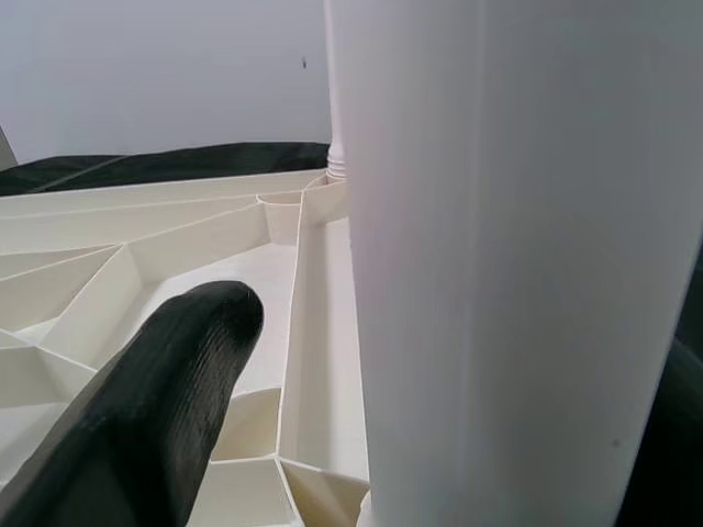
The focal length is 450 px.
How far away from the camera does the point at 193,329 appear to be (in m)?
0.071

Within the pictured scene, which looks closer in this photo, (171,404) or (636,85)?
(636,85)

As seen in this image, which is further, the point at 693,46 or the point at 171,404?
the point at 171,404

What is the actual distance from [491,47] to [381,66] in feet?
0.044

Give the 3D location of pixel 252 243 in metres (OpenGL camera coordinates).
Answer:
(-0.078, 0.013, -0.350)

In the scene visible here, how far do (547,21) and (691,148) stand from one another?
0.73 inches

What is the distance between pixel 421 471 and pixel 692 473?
0.111ft

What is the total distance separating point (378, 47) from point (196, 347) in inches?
1.96

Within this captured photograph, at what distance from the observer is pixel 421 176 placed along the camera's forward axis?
5.2 centimetres

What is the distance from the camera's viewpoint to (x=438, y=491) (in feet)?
0.211

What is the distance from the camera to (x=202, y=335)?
0.071 meters

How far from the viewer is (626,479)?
0.061 meters

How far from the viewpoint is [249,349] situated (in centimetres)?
8.8

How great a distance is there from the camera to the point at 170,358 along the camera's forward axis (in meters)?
0.065

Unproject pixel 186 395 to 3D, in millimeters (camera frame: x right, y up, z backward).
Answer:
(-24, -20, -65)

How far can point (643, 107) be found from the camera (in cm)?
4.0

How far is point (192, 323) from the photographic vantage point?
72mm

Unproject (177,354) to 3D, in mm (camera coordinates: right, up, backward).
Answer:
(-26, -14, -66)

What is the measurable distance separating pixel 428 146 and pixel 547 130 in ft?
0.042

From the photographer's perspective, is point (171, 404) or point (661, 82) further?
point (171, 404)
